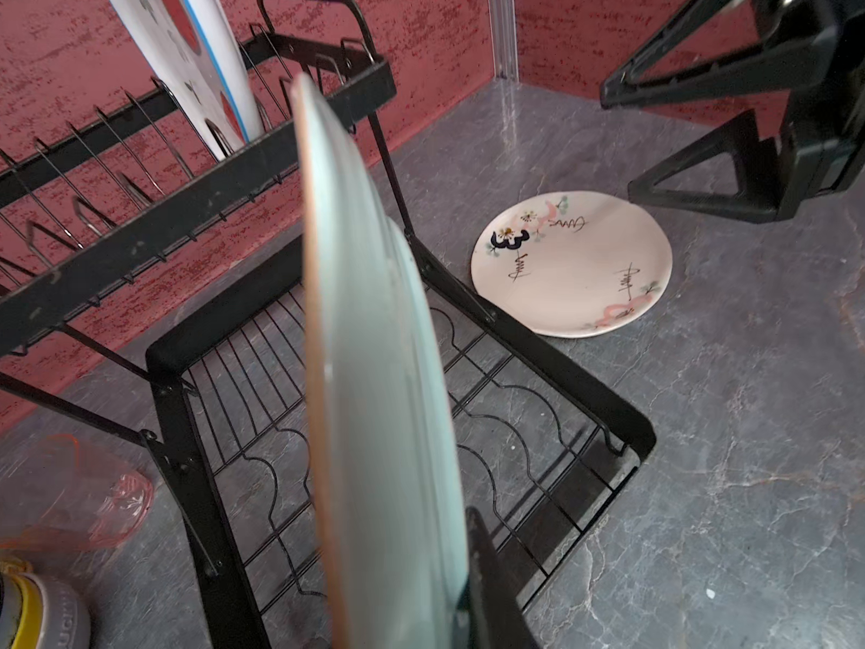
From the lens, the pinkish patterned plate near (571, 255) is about 40.8 cm away.
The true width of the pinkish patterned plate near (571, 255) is 19.8 cm.
